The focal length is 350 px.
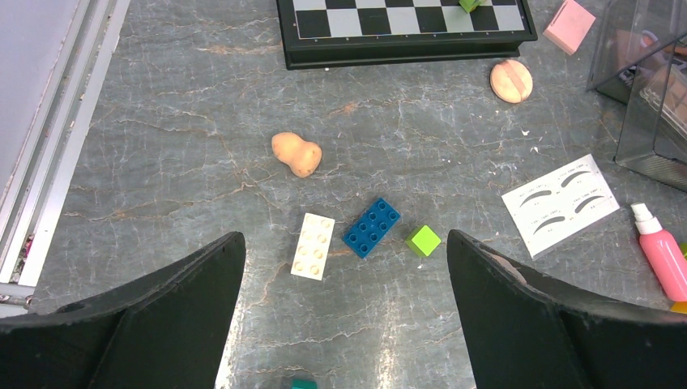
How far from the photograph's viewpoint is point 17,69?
0.356 metres

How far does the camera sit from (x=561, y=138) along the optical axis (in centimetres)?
46.0

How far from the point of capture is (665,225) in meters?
0.462

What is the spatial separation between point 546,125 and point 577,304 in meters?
0.457

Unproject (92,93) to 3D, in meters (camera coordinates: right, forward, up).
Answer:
(-0.271, 0.367, 0.108)

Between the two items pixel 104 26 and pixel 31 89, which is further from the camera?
pixel 104 26

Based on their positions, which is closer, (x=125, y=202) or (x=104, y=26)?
(x=125, y=202)

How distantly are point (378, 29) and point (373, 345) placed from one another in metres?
0.349

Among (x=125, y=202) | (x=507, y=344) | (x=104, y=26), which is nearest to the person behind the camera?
(x=507, y=344)

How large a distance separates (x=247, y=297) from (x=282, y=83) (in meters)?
0.239

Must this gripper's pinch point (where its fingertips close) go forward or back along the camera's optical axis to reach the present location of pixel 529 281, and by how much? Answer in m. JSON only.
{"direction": "back", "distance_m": 0.059}

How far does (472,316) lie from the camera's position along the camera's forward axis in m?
0.118

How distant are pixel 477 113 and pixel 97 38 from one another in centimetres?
44.9

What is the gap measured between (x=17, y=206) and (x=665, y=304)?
0.736 metres

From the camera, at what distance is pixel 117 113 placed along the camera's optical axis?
0.366m

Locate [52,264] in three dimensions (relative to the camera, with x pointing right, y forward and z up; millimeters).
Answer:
(-281, 328, -65)

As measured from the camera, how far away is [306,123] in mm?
401

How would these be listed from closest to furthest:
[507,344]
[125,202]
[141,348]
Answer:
1. [141,348]
2. [507,344]
3. [125,202]

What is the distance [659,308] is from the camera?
43.5cm

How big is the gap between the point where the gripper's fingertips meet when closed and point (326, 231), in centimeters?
21.4

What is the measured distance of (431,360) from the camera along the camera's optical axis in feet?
1.223

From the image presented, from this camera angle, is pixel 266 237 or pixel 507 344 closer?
pixel 507 344

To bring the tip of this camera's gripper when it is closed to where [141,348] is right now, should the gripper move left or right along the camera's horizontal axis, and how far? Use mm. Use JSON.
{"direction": "left", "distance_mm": 42}

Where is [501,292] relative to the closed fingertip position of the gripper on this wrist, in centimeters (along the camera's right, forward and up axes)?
(4.4, -5.3, -0.8)

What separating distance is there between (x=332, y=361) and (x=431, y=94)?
1.080 feet

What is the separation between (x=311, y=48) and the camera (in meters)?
0.381

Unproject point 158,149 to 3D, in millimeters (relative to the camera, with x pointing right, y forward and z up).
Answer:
(-200, 366, 48)
